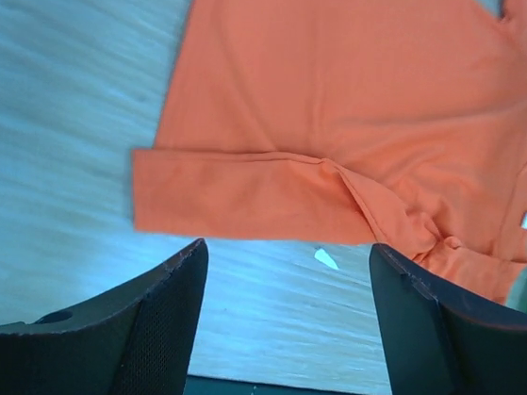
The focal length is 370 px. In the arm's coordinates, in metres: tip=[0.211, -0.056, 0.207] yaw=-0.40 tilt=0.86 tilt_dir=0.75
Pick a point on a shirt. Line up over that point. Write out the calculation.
Shirt: pixel (374, 119)
Going straight down, the gripper lands at: (194, 202)
Error right in the picture ~ 0.196 m
Error up in the picture ~ 0.083 m
Picture right, in the arm's axes = (cos(yaw), sin(yaw)) = (cos(-0.40), sin(-0.40)) = (0.921, -0.389)
Picture up, in the arm's axes = (-sin(yaw), cos(yaw)) = (0.389, 0.921)
Move = error right * picture right + error up * picture up = 0.196 * (0.921, -0.389) + 0.083 * (0.389, 0.921) = (0.213, 0.000) m
New position = tip + move = (0.211, -0.056) + (0.213, 0.000) = (0.424, -0.056) m
Distance to move = sqrt(0.213**2 + 0.000**2) = 0.213 m
Lined up already (within 0.02 m)? 0.213 >= 0.02, so no
